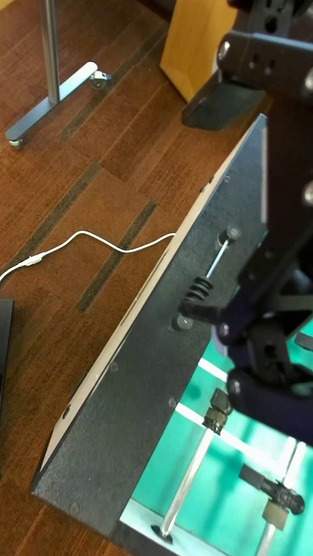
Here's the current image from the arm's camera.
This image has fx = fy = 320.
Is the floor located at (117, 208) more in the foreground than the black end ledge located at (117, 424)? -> No.
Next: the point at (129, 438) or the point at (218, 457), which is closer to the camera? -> The point at (129, 438).
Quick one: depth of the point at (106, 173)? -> ~1.62 metres.
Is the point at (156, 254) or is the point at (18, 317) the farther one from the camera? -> The point at (156, 254).
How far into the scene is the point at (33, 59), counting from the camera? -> ~1.71 metres.
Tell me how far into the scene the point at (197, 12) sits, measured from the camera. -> ~1.47 metres.
